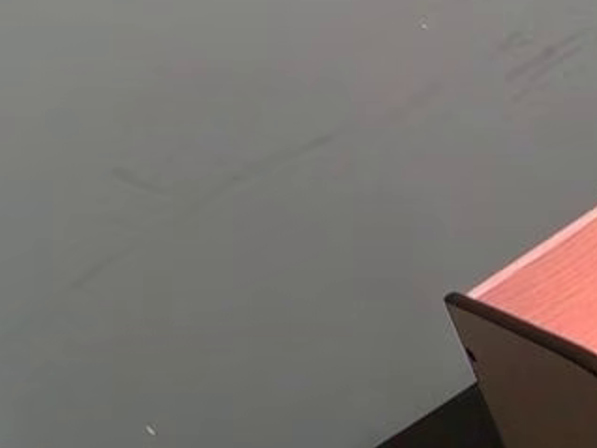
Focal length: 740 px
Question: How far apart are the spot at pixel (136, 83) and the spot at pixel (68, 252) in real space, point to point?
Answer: Approximately 9.4 centimeters.

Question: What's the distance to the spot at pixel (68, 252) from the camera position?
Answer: Approximately 39.1 centimeters.

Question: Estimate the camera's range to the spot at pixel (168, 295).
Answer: Approximately 41.1 centimeters.

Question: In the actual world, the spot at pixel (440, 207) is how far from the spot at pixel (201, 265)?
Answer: Approximately 14.0 centimeters.

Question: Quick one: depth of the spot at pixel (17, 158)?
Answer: Approximately 37.0 centimeters.

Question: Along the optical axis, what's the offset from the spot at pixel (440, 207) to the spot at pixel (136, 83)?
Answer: Approximately -6.1 centimeters.

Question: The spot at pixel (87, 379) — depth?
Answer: Approximately 41.6 centimeters.

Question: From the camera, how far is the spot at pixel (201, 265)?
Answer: Approximately 41.0 centimeters.

